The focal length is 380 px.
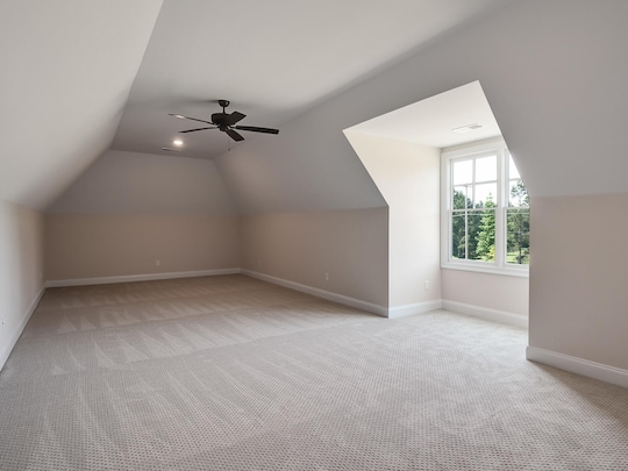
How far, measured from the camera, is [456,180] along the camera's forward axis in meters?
5.51

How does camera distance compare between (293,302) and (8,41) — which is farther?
(293,302)

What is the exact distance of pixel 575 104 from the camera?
267 centimetres

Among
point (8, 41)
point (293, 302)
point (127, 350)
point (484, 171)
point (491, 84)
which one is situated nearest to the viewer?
point (8, 41)

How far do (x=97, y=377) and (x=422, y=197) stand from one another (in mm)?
4436

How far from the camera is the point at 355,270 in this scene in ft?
19.0

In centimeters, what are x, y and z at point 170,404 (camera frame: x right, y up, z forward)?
(-104, -123, 282)

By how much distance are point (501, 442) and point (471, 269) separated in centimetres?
329

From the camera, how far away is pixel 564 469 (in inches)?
78.3

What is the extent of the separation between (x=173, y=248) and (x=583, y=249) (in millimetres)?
8121

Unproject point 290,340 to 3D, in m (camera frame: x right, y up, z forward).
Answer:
(-0.26, -1.17, 4.25)

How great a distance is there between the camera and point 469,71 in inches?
118

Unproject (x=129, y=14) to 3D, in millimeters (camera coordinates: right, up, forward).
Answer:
(-1058, 1272, 2202)

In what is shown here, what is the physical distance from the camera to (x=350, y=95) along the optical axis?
161 inches

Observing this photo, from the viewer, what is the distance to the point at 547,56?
2.53m

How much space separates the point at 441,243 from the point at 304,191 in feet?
8.00

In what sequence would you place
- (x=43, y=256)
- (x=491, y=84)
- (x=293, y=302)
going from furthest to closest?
(x=43, y=256)
(x=293, y=302)
(x=491, y=84)

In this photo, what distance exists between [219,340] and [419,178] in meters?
3.46

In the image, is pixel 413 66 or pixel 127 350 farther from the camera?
pixel 127 350

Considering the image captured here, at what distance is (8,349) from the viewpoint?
3.86m

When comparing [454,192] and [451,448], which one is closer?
[451,448]

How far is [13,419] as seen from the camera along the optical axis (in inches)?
103

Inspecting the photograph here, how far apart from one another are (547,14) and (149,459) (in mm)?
3577
